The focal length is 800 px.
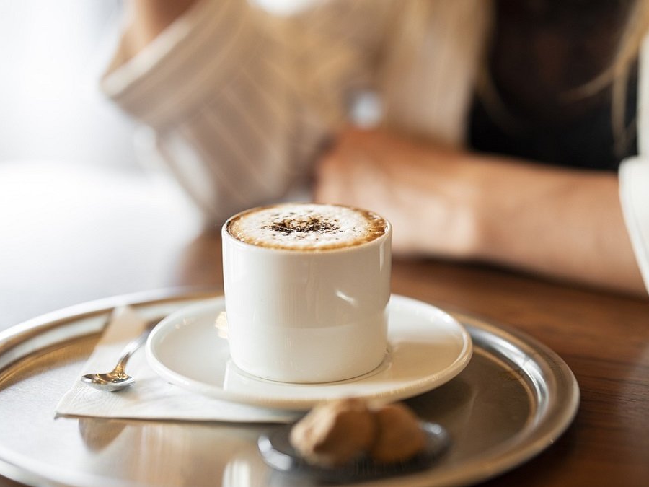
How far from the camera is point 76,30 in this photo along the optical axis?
1.88 m

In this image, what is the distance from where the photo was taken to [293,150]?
1.01 meters

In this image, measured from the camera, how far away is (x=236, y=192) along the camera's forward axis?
1.00 metres

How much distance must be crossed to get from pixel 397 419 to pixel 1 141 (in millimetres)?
1811

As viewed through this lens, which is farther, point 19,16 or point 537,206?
point 19,16

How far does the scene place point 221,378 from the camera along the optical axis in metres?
0.49

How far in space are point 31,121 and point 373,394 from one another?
1.74 metres

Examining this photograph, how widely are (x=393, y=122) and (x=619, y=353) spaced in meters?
0.62

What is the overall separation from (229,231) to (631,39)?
577 millimetres

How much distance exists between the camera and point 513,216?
84cm

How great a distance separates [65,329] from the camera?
23.3 inches

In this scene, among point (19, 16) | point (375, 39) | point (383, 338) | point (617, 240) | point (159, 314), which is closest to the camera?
point (383, 338)

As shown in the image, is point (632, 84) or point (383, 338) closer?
point (383, 338)

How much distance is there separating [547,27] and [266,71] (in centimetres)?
36

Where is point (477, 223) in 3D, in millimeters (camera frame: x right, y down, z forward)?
(160, -21, 840)

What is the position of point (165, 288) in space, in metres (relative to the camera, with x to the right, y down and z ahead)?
(-0.15, 0.04, 0.75)

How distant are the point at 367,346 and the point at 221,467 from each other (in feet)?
0.43

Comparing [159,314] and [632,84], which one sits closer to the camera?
[159,314]

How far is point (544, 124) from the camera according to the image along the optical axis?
1037 millimetres

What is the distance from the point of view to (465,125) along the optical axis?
107 centimetres

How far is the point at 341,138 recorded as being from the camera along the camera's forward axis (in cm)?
101

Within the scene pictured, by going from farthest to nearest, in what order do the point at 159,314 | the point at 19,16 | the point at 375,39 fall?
the point at 19,16
the point at 375,39
the point at 159,314

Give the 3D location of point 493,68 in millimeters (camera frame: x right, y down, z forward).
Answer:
(225, -233, 1070)
